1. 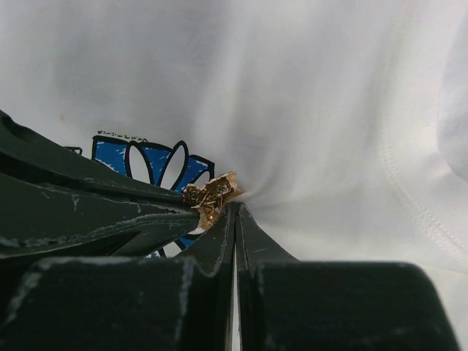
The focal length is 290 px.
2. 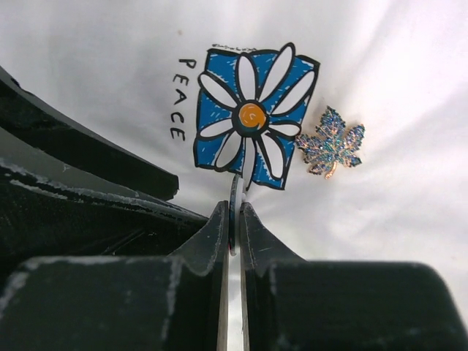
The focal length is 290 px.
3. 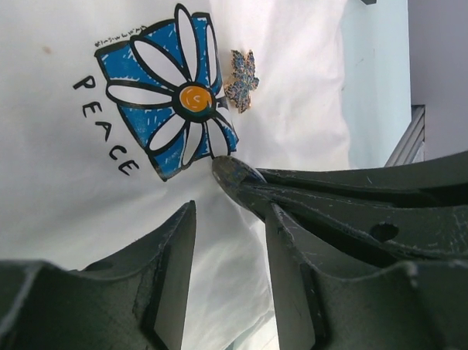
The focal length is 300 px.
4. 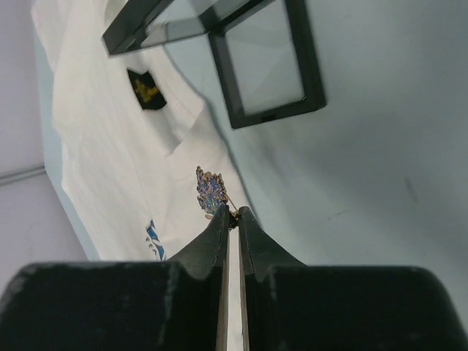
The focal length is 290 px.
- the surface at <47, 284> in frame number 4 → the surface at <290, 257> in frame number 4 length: 6.0 cm
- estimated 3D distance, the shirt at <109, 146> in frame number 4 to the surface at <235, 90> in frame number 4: 27.8 cm
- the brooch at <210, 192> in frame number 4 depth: 16.3 cm
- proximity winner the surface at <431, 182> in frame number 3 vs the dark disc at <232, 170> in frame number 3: the surface at <431, 182> in frame number 3
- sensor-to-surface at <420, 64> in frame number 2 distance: 15.9 cm
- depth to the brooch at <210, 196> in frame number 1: 13.8 cm
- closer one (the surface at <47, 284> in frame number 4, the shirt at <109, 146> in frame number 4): the surface at <47, 284> in frame number 4
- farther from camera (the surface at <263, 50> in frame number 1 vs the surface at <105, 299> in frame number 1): the surface at <263, 50> in frame number 1
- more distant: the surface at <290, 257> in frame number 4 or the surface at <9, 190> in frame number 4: the surface at <9, 190> in frame number 4
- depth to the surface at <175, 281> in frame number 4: 3.3 cm
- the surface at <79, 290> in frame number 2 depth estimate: 3.2 cm
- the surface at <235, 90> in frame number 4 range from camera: 18.7 cm
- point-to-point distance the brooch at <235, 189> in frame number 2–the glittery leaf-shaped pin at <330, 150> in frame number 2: 6.0 cm
